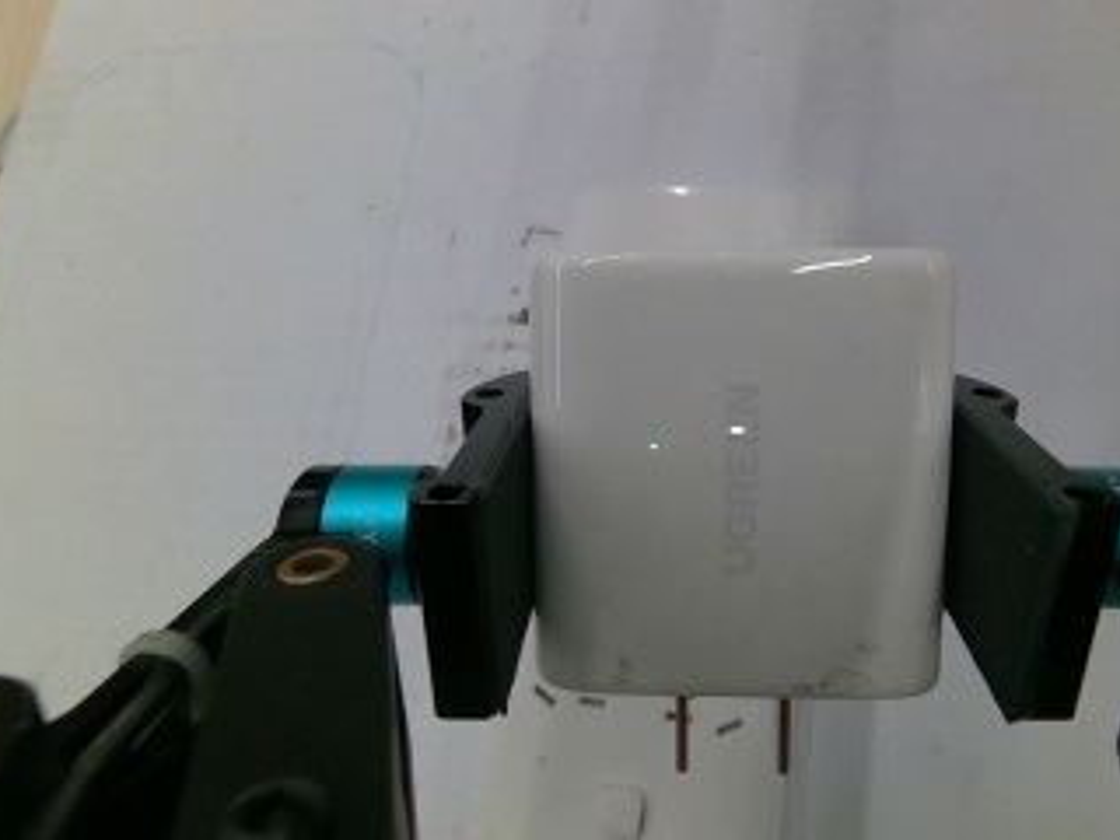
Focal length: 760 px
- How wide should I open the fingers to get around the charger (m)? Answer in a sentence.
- It measures about 0.051 meters.
